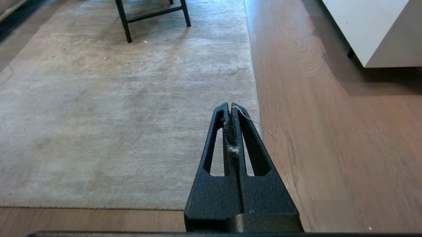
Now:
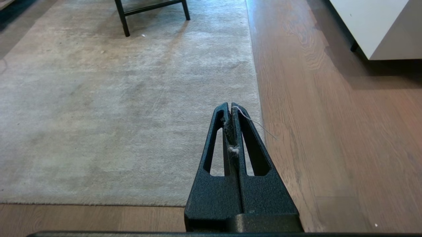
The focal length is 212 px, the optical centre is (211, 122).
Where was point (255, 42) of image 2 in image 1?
[254, 49]
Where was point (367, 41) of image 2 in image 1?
[362, 49]
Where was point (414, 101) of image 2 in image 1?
[408, 108]
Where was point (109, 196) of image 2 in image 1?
[113, 200]
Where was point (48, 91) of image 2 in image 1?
[53, 97]
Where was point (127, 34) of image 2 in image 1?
[129, 40]
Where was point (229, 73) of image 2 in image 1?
[229, 79]
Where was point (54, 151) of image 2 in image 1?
[59, 156]
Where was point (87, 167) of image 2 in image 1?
[91, 171]
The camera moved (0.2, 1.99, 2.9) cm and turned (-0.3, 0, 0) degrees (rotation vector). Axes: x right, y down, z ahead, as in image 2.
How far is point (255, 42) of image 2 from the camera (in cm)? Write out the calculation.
In image 1: (254, 49)
Lens distortion: small
With the camera's turn undone = (254, 49) rotated by (0.3, 0, 0) degrees = (254, 48)
Shift in y = 48 - 42 = 6 px, too small to triangulate
Estimated depth: about 120.9 cm
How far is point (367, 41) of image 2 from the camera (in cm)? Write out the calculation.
In image 1: (362, 49)
Lens distortion: small
With the camera's turn undone = (362, 49) rotated by (0.3, 0, 0) degrees = (362, 48)
Shift in y = 48 - 41 = 7 px, too small to triangulate
Estimated depth: about 93.6 cm
